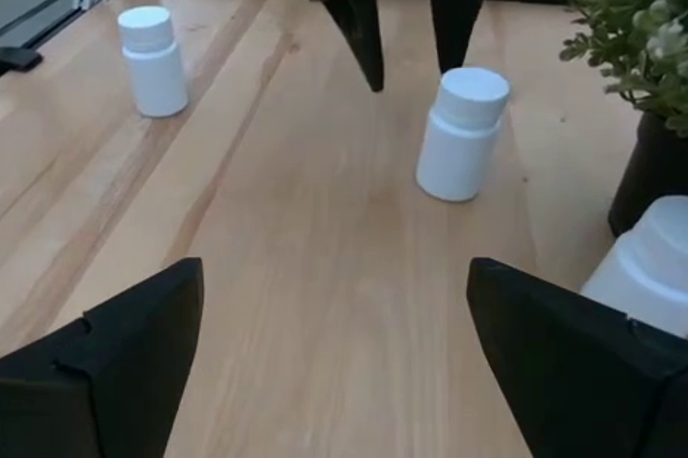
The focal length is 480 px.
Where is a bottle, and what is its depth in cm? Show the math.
Location: (459, 133)
Opposite edges: (441, 200), (479, 67)
Span in pixels = √((479 - 441)² + (200 - 67)²) = 138 px
Actual span ≈ 7.8 cm
Distance = focal length × actual span / span in pixels = 480 × 7.8 / 138 = 27.1 cm
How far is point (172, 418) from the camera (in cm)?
8.8
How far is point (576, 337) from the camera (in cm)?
7.1
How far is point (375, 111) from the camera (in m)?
0.363
